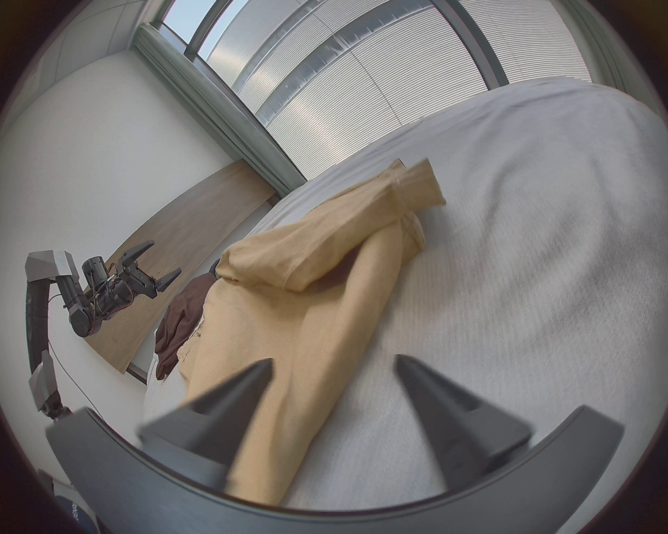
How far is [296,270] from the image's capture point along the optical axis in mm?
115

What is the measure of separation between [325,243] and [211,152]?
158.0 cm

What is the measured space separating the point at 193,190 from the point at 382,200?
49.89 inches

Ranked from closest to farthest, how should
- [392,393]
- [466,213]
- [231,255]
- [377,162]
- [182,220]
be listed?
[392,393]
[466,213]
[231,255]
[377,162]
[182,220]

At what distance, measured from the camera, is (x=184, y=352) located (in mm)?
250

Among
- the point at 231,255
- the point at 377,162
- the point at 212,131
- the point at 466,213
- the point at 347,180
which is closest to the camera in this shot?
the point at 466,213

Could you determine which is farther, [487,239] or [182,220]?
[182,220]

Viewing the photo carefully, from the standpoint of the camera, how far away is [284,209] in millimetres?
717

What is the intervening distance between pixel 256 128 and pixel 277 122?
159mm

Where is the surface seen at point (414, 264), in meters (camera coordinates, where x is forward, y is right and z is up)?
(0.100, 0.048, 0.002)

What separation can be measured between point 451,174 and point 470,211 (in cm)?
6.9

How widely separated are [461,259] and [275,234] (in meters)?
0.207

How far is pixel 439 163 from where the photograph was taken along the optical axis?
16.5 centimetres

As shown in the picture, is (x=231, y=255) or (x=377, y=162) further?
(x=377, y=162)

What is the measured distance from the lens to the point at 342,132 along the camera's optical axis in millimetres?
985

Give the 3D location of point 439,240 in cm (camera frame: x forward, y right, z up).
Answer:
(9.8, 6.4, 1.6)

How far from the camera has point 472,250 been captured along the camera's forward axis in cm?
7.8

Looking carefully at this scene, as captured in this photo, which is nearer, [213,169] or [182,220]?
[182,220]

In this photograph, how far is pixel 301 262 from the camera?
113 millimetres

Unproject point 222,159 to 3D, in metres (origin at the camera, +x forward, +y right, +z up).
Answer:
(1.127, -0.856, 0.830)

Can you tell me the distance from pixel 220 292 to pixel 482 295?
0.280 meters

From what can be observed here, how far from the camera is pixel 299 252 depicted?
121mm

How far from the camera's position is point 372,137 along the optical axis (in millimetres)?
957
